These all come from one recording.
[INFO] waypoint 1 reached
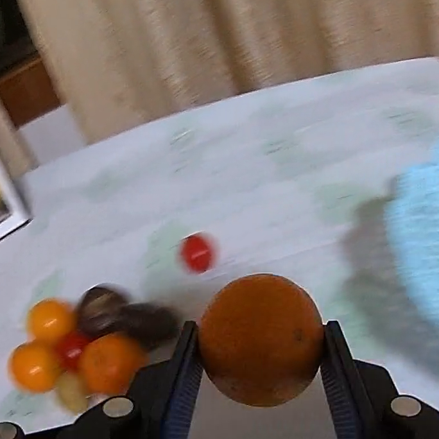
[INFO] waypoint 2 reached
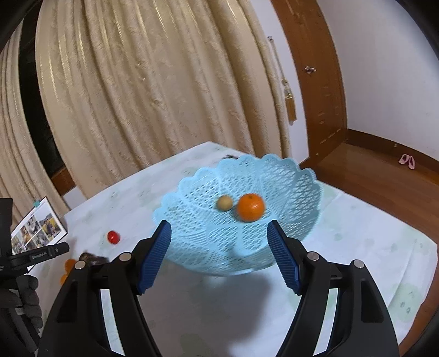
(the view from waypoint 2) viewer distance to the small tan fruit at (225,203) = 25.1 centimeters
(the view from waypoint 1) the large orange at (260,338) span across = 3.6 centimeters
